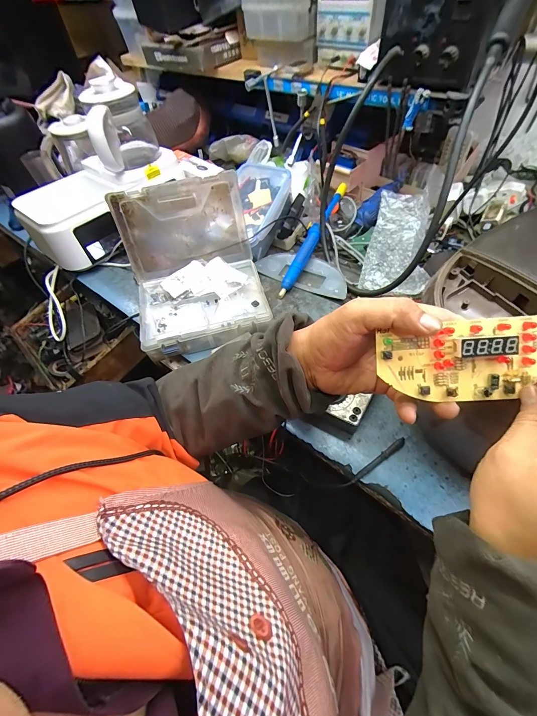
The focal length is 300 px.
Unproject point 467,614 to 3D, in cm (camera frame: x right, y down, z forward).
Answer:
(12.7, 16.3, 19.3)

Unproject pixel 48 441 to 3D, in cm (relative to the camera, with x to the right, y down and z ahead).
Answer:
(-16.8, 6.3, 23.2)

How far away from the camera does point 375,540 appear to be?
1.589 ft

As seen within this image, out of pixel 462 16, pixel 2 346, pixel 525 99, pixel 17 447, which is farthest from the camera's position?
pixel 2 346

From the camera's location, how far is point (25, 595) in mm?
144

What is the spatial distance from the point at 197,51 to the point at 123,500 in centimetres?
90.9

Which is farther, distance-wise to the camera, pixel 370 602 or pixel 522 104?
pixel 522 104

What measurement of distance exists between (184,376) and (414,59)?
0.658 meters

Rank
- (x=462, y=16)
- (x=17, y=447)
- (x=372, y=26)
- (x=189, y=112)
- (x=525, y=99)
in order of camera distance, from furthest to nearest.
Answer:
1. (x=189, y=112)
2. (x=525, y=99)
3. (x=372, y=26)
4. (x=462, y=16)
5. (x=17, y=447)

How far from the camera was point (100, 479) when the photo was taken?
0.234 metres

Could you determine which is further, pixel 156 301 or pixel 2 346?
pixel 2 346

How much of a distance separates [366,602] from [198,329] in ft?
1.753

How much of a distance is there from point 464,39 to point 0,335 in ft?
6.528

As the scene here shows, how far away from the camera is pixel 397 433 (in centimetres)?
44.6

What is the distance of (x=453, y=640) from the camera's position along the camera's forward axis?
195mm

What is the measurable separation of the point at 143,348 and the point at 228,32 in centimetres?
77.9

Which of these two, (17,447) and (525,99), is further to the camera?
(525,99)

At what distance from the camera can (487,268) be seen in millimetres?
302

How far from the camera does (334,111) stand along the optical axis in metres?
0.717

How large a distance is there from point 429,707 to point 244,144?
3.567 ft

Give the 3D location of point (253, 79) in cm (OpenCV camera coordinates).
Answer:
(-3.4, -61.6, 67.2)

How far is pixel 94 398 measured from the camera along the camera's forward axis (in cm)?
29.9

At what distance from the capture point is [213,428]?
341 mm
